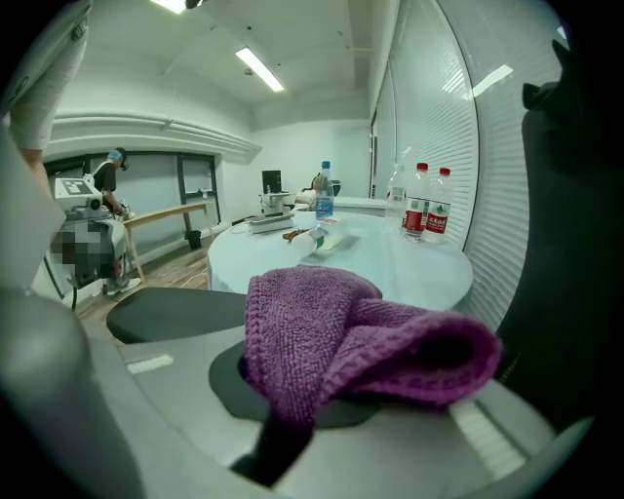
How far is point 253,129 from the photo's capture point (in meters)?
3.285

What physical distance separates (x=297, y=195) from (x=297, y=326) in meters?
2.129

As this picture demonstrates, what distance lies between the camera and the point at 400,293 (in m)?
0.184

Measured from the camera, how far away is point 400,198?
16.04 inches

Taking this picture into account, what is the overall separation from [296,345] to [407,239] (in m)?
0.451

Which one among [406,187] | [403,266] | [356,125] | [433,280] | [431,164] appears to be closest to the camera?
[433,280]

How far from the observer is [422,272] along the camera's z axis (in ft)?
0.759

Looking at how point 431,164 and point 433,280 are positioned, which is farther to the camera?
point 431,164

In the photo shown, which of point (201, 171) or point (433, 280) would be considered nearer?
point (433, 280)

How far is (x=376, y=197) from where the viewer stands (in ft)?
6.984

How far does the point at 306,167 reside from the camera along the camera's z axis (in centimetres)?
332.9

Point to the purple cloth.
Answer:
[341, 335]

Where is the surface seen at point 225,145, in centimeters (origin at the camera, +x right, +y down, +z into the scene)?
(-198.3, -233.2, 284.8)

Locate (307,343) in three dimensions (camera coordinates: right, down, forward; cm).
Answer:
(-0.1, 4.9, 6.4)

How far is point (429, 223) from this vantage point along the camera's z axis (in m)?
0.363

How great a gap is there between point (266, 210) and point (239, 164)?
4.915 feet

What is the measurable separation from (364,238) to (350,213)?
42.5 cm

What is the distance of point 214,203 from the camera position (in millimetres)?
3222
